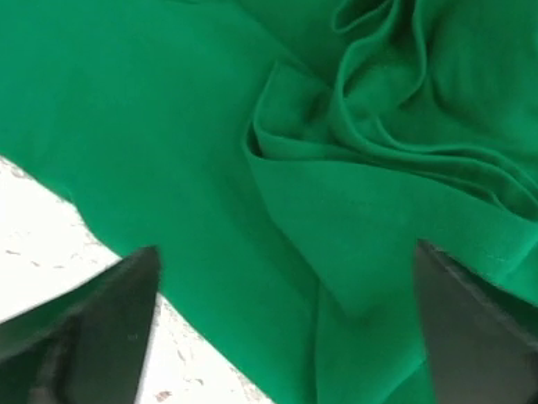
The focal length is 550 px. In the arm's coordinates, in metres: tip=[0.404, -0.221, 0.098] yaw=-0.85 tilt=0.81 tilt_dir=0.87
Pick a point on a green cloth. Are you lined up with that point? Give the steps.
Green cloth: at (280, 67)
Spot straight below the gripper: (307, 231)
Error right in the image ~ -0.012 m
Error up in the image ~ 0.062 m
Image right, in the arm's axes = (cos(yaw), sin(yaw)) = (cos(-0.85), sin(-0.85)) = (0.660, -0.751)
Image up, in the arm's axes = (-sin(yaw), cos(yaw)) = (0.751, 0.660)
Move = error right * image right + error up * image up = -0.012 * (0.660, -0.751) + 0.062 * (0.751, 0.660) = (0.039, 0.050) m
New position = tip + move = (0.404, -0.221) + (0.039, 0.050) = (0.443, -0.171) m
Distance to move = sqrt(0.039**2 + 0.050**2) = 0.063 m
Lined up (within 0.02 m)? 0.063 >= 0.02, so no
